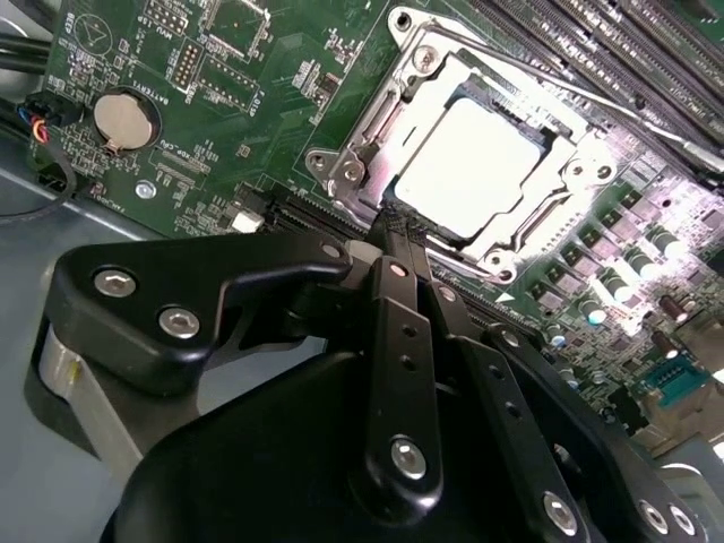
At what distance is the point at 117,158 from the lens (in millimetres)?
170

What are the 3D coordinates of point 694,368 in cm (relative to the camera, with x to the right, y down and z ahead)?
(16.3, 4.8, 21.6)

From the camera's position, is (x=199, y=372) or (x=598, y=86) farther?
(x=598, y=86)

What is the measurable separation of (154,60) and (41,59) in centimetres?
4.7

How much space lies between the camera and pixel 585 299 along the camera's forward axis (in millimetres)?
202

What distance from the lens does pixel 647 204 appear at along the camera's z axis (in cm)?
17.0

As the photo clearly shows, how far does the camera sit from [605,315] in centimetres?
20.7

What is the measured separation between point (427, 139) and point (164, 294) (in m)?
0.112

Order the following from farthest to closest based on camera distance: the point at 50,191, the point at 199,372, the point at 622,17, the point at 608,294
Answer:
the point at 608,294 → the point at 50,191 → the point at 622,17 → the point at 199,372

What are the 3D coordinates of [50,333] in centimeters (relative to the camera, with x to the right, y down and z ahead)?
(-5.0, 1.0, 7.2)

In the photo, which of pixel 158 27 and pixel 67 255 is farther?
pixel 158 27

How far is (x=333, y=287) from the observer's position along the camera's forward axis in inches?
4.25

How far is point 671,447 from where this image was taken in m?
0.212

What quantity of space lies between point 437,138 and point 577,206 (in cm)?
6.6

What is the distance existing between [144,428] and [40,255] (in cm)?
11.9

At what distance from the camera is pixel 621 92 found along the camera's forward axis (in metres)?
0.154

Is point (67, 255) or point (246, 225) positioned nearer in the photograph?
point (67, 255)

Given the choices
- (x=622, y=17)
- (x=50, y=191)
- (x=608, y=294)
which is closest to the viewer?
(x=622, y=17)

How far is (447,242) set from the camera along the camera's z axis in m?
0.183

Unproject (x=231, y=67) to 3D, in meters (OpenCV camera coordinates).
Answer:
(-0.044, -0.069, 0.153)

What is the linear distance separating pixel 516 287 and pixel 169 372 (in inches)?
6.49

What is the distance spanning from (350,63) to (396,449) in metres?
0.130

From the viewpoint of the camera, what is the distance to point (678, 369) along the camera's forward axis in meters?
0.217
